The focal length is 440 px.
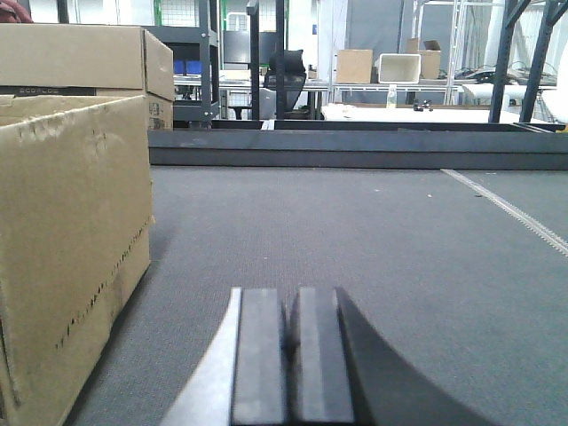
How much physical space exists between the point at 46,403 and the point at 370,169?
0.789 meters

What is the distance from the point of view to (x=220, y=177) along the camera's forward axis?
0.896 m

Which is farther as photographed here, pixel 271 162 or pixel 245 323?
pixel 271 162

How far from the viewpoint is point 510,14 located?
176.9 centimetres

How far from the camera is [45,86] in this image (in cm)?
95.1

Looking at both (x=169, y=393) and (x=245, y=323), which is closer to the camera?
(x=245, y=323)

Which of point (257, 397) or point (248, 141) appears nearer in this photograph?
point (257, 397)

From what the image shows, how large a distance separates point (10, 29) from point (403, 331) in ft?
3.207

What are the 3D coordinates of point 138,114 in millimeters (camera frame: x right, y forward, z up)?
(-147, 445, 85)

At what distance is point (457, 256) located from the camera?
0.554 m

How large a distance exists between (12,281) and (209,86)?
1.461 metres

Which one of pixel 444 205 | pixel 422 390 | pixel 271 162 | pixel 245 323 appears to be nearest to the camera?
pixel 422 390

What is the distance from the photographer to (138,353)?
0.368 meters

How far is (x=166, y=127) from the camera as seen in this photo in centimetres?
110.8

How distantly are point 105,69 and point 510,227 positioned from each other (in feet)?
2.759

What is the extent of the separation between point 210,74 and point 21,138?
1.437 metres

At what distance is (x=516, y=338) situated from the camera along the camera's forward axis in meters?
0.394

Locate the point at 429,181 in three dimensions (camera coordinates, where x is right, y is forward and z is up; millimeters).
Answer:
(288, 871, 33)

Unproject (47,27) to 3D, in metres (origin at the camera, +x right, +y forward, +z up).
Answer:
(-0.483, 0.901, 0.348)

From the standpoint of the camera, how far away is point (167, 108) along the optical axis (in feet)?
3.638

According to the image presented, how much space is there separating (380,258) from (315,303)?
1.509 feet

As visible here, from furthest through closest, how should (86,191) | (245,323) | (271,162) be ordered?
(271,162) → (86,191) → (245,323)

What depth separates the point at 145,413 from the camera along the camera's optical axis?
308 millimetres
